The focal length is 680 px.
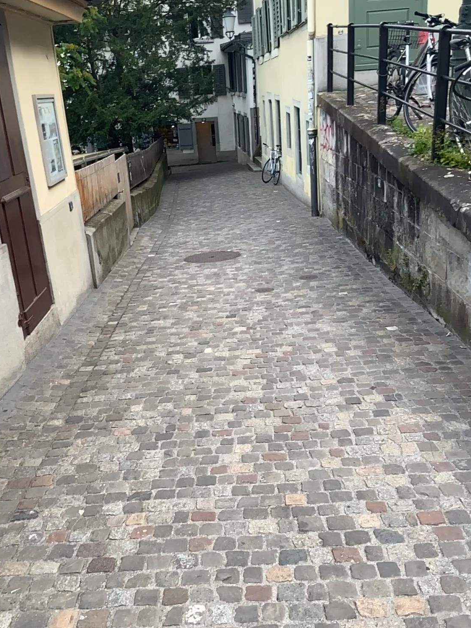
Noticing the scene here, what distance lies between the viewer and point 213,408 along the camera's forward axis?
151 inches

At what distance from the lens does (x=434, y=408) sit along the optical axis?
362 centimetres

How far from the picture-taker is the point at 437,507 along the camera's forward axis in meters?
2.70

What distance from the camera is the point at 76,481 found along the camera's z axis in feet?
10.3

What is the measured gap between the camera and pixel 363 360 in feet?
14.3

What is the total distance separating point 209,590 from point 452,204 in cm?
307

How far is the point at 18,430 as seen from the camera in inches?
147

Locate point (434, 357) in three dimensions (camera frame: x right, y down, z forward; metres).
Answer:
(1.24, 0.27, 4.32)

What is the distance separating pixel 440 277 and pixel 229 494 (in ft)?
8.23

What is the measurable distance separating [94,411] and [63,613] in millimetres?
1779

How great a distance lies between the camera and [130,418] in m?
3.81

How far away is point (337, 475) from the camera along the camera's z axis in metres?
3.02

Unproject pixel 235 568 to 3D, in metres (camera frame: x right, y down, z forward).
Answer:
(0.00, 0.91, 2.41)

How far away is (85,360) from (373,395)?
2.12m

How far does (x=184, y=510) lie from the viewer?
9.22 ft

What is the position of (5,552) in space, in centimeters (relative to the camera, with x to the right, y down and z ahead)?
(-89, 93, 260)
